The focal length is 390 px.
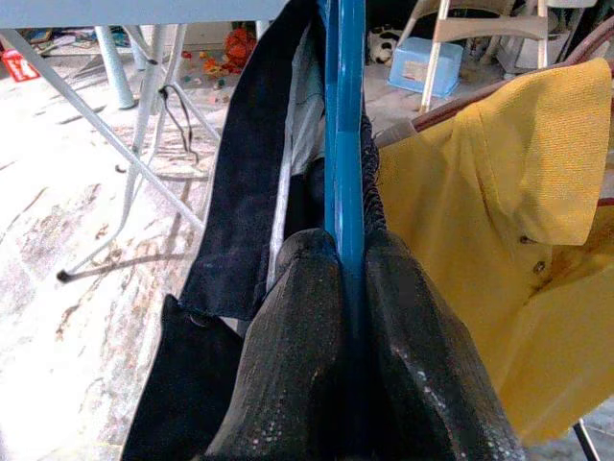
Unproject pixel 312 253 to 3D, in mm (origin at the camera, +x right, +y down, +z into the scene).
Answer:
(1, 6, 78)

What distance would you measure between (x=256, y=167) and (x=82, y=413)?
895 mm

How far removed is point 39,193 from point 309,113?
4.775ft

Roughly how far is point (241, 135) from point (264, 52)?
0.159 feet

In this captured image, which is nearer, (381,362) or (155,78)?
(381,362)

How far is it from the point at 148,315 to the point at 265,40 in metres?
0.922

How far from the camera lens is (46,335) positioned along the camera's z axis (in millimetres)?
945

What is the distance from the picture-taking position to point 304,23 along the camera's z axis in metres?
0.195

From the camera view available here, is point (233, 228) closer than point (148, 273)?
Yes

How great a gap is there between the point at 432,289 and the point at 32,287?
49.15 inches

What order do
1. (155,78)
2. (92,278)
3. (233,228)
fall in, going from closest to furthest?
(233,228)
(155,78)
(92,278)

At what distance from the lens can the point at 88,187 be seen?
52.58 inches

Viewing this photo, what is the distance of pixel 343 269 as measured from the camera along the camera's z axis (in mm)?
78

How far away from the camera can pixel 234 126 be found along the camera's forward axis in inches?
7.06

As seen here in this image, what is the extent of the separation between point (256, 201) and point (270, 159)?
2.2 cm

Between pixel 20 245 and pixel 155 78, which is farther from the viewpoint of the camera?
pixel 20 245

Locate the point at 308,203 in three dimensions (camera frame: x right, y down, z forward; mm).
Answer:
(1, -9, 160)

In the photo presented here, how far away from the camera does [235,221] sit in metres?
0.155

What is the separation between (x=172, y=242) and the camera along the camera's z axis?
114.8 cm

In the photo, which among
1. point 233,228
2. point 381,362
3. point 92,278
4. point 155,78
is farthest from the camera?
point 92,278

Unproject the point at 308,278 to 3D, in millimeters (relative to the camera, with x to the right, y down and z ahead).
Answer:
(0, 10, 70)

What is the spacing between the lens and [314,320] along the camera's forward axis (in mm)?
62

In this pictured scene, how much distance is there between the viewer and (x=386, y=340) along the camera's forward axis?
6.0 cm
